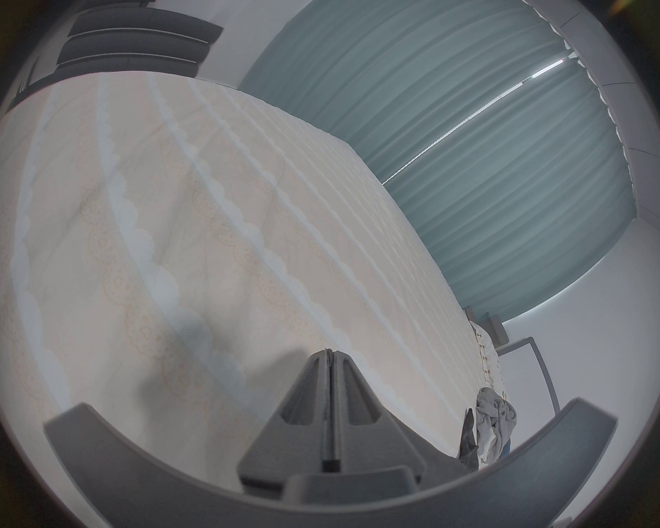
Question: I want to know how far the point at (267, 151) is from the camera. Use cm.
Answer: approx. 22.9 cm

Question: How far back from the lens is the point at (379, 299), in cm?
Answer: approx. 23.9 cm

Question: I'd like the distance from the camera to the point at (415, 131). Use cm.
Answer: approx. 98.2 cm

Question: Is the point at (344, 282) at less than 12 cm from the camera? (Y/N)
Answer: N

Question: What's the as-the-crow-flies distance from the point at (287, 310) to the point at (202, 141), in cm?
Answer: approx. 20.1 cm

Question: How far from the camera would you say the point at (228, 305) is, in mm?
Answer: approx. 100 mm

